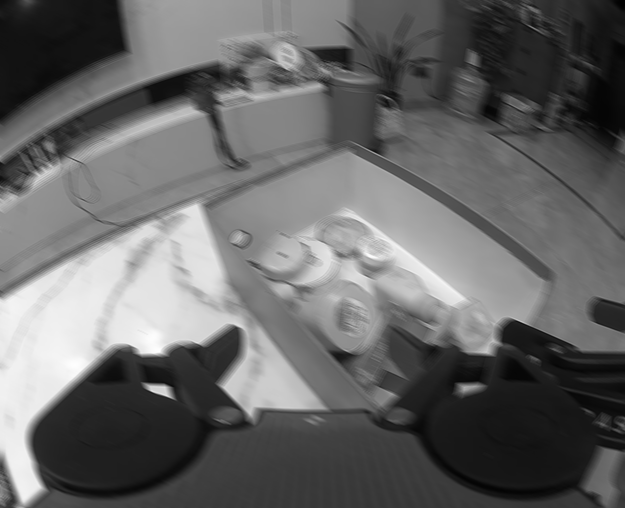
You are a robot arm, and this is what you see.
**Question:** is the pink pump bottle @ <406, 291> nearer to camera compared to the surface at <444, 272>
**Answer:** yes

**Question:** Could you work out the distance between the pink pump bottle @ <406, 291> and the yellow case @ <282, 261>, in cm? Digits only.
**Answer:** 13.6

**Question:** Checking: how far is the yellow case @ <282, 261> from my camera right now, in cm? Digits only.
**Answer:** 31.9

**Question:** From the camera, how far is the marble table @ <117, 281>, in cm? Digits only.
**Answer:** 36.3

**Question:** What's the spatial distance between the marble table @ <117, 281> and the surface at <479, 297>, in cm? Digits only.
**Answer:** 49.4

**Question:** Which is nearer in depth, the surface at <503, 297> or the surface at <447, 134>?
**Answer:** surface at <503, 297>

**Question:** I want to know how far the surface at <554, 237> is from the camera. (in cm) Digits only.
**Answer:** 99.9

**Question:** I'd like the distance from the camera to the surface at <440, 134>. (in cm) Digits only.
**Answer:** 162.9

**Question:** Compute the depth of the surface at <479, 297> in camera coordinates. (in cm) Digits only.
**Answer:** 31.0

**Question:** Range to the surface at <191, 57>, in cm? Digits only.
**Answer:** 109.4

